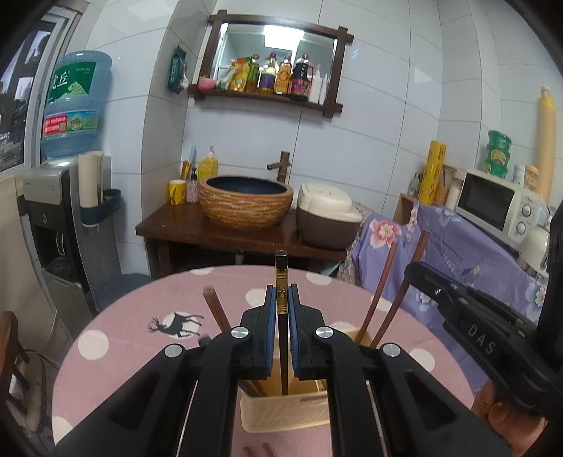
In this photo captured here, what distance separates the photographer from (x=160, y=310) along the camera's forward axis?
366 millimetres

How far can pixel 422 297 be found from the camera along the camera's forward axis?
0.799 m

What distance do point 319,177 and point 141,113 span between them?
0.901 meters

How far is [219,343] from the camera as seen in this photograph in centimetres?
7.0

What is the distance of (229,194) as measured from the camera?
687 millimetres

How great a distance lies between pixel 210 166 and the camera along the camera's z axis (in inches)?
38.63

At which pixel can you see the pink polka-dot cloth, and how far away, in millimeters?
(116,344), 258 millimeters

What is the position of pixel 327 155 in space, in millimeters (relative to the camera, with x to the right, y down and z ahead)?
(240, -422, 1065)

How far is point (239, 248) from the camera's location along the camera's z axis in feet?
2.370

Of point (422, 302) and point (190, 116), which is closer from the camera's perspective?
point (422, 302)

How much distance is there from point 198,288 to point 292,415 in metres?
0.357

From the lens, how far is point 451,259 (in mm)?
716

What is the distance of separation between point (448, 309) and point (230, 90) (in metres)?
1.071

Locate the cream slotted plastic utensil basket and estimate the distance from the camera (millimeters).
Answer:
(282, 418), 171 millimeters

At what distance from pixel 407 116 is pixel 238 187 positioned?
106.0cm

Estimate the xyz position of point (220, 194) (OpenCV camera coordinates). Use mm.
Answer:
(-206, -137, 692)

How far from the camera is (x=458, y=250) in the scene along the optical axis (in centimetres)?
68.9

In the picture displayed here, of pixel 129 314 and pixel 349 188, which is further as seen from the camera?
pixel 349 188

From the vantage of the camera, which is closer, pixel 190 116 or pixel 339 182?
pixel 190 116
